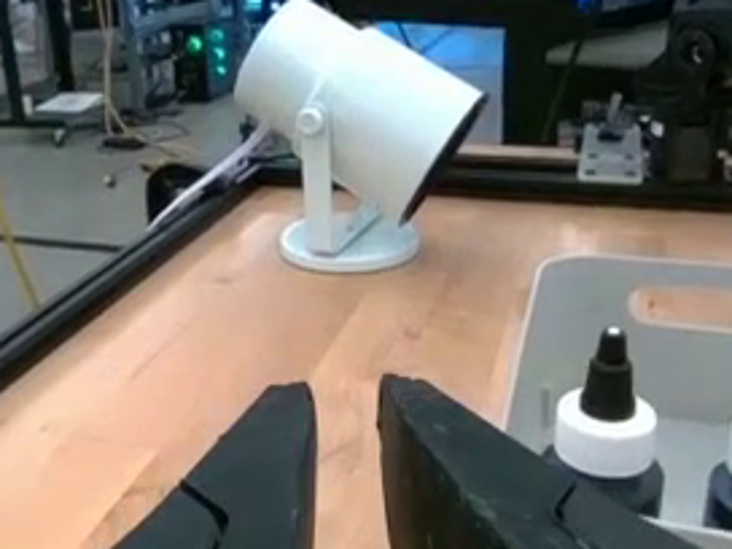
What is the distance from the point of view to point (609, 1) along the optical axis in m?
1.12

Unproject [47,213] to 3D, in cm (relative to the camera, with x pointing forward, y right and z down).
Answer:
(303.7, -115.9, -21.9)

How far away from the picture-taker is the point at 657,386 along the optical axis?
1.434 feet

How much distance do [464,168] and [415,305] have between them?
0.26m

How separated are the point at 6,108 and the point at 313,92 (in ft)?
13.22

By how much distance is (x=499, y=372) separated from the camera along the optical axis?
1.626 ft

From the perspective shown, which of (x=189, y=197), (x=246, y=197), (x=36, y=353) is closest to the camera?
(x=36, y=353)

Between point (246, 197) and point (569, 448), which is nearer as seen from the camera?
point (569, 448)

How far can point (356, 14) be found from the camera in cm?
127.7

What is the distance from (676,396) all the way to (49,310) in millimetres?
359

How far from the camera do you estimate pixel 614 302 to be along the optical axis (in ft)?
1.38

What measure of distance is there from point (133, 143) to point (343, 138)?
340.5cm

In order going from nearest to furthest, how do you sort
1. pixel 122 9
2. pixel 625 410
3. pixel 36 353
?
1. pixel 625 410
2. pixel 36 353
3. pixel 122 9

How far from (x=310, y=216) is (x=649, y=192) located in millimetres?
299

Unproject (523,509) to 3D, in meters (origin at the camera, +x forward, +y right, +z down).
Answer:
(0.072, 0.012, 0.019)

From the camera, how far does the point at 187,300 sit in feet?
1.92

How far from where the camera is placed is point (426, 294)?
1.932 feet

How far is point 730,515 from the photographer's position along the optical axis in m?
0.25

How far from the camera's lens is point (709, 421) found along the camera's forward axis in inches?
17.27

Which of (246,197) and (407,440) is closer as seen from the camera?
(407,440)

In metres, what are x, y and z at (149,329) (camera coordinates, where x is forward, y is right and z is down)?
(0.542, -0.138, 0.035)

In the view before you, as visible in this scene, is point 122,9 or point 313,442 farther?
point 122,9

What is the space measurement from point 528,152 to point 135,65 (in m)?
3.32
